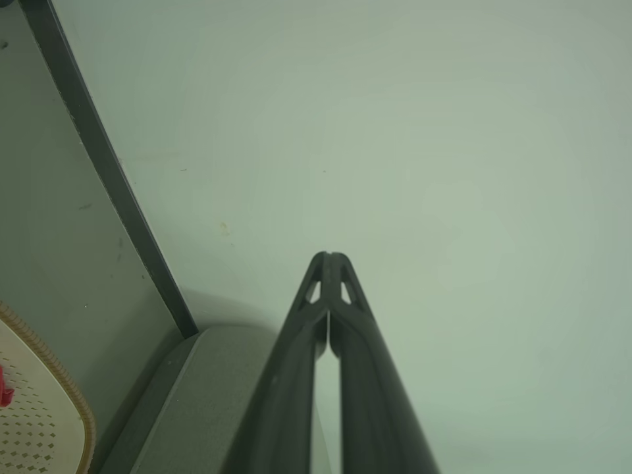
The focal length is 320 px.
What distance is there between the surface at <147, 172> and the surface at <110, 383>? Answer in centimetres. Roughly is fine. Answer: approx. 43 centimetres
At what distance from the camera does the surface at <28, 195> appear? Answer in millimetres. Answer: approx. 493 millimetres
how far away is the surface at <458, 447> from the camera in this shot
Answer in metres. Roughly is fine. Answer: approx. 1.01 metres
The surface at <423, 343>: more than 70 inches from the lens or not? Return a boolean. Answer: false
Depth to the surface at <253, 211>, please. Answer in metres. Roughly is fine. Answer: approx. 0.63 metres
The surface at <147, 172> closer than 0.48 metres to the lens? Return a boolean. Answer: false
